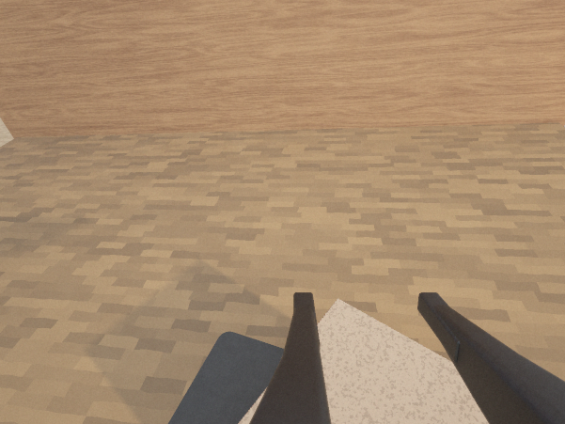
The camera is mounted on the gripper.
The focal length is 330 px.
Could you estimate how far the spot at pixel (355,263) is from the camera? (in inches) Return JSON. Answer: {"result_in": 15.9}
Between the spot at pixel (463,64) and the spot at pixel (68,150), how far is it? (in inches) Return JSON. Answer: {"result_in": 33.2}
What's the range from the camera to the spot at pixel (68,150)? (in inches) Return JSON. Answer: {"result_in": 29.8}
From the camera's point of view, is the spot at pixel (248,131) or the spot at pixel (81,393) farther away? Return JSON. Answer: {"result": "spot at pixel (248,131)"}
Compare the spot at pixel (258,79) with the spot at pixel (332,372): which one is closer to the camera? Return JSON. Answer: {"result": "spot at pixel (332,372)"}
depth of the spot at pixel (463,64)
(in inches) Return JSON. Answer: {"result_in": 23.2}
